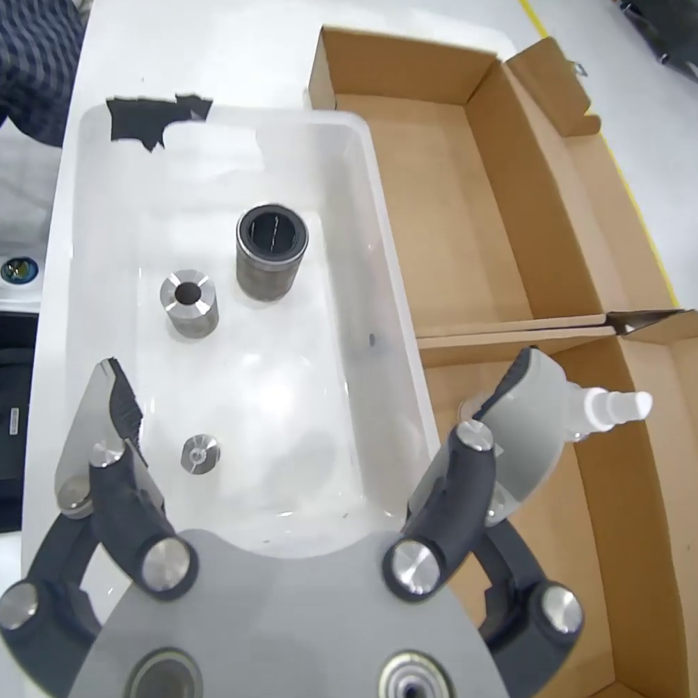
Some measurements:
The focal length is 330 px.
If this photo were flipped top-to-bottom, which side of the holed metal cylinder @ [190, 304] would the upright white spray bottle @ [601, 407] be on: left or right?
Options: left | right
right
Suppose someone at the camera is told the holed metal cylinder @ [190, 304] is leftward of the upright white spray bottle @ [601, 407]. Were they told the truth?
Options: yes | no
yes
